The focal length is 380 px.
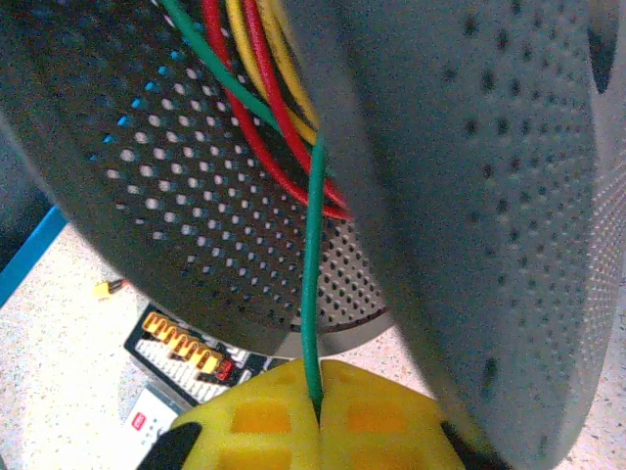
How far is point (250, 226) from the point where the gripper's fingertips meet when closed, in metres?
0.042

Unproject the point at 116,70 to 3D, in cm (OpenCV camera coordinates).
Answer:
(-3.7, -3.2, 7.2)

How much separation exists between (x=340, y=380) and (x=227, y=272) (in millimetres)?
36

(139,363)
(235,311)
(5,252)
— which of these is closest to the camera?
(235,311)

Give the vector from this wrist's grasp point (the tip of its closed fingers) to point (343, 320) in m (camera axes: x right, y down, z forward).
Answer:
(0.008, -0.009, 0.028)

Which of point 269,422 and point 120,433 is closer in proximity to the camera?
point 269,422

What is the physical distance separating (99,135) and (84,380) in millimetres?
370

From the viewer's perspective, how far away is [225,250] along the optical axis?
91mm

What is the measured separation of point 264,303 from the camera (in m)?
0.099

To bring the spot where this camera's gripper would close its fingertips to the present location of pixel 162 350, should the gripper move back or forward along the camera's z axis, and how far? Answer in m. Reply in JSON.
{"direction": "forward", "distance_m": 0.221}

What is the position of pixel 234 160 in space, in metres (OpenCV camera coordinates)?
(-0.019, -0.019, 0.091)

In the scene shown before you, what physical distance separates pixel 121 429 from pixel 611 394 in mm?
340

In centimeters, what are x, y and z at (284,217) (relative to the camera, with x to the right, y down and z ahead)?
(-0.8, -0.6, 10.2)

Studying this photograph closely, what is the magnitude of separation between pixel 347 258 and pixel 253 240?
0.035 m

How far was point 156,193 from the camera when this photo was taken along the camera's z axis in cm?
7.9

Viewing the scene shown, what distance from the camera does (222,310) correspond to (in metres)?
0.089

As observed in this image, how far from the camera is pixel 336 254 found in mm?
117

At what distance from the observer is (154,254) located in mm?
79

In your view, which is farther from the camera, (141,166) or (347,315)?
(347,315)

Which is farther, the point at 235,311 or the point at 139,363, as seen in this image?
the point at 139,363

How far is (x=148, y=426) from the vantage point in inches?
11.72

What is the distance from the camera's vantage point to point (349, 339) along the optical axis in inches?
4.69

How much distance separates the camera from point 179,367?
11.84 inches

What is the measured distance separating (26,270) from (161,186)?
20.74 inches

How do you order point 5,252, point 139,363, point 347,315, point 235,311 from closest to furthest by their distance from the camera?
point 235,311
point 347,315
point 139,363
point 5,252

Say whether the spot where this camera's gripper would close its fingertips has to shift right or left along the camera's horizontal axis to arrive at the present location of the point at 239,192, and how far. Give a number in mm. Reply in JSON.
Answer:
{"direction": "left", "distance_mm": 20}
